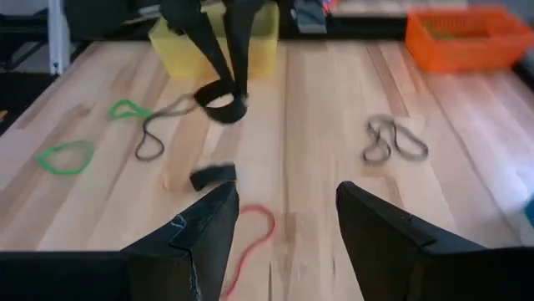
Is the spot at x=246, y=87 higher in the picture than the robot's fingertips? yes
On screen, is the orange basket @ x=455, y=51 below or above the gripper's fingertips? above
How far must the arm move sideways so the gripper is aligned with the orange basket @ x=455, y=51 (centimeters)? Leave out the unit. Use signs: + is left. -25.8
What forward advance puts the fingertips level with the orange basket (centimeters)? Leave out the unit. 31.1
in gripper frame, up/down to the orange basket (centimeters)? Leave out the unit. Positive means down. -4.9
